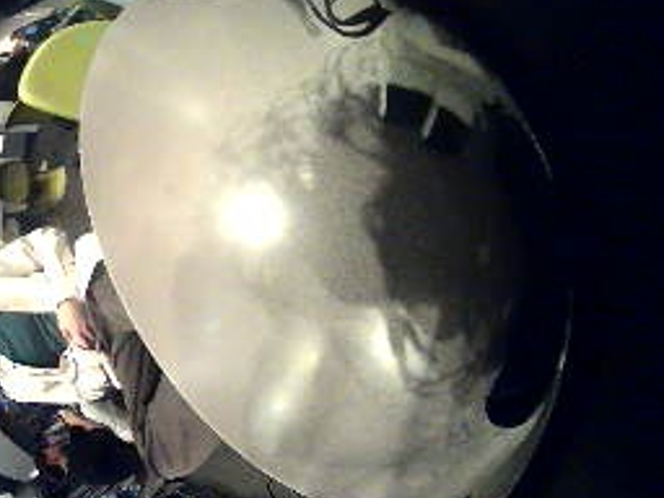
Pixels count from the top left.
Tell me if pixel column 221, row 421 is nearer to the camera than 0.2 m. Yes
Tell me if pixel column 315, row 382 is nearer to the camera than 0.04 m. No
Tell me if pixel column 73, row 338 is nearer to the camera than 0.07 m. No
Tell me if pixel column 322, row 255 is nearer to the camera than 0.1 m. Yes
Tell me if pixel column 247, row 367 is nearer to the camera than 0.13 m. Yes
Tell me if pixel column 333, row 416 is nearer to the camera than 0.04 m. No
